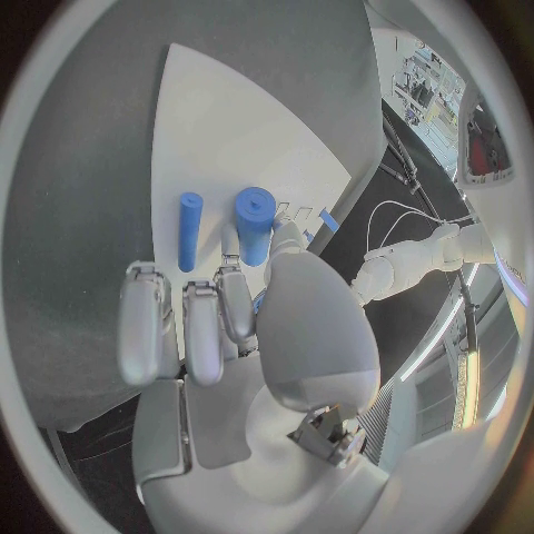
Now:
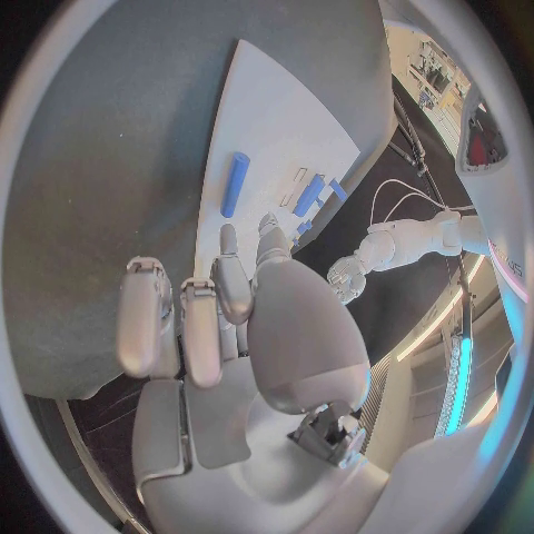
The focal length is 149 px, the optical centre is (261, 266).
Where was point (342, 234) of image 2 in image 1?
[336, 263]
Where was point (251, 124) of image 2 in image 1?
[202, 153]
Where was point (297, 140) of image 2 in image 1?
[272, 169]
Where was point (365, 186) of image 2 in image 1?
[358, 212]
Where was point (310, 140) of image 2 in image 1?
[290, 168]
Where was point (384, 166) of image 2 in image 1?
[376, 189]
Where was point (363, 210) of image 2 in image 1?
[357, 239]
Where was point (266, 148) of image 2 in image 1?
[229, 182]
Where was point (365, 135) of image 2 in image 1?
[355, 157]
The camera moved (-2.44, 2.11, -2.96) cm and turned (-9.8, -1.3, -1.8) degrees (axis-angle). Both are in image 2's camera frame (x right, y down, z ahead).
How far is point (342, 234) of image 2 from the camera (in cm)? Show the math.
Same point in image 1: (336, 263)
Lens distortion: too large to triangulate
Estimated depth ≈ 78.0 cm
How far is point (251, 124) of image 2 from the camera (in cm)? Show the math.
Same point in image 1: (202, 153)
Lens distortion: too large to triangulate
Estimated depth ≈ 9.5 cm
